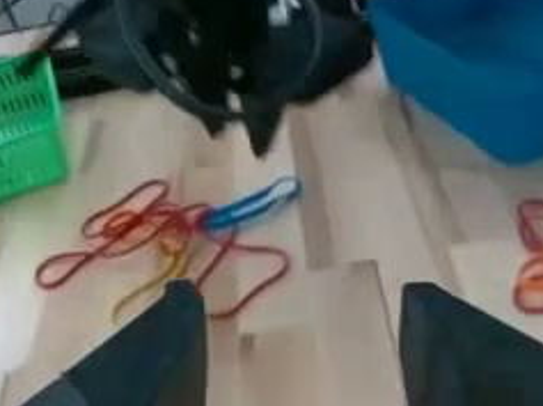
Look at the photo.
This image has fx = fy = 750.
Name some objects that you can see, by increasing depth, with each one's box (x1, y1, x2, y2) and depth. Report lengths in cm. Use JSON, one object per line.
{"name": "yellow string", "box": [112, 234, 192, 326], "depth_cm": 50.1}
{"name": "blue hair tie", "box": [202, 177, 302, 232], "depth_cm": 51.4}
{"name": "red string", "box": [34, 179, 291, 319], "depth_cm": 54.0}

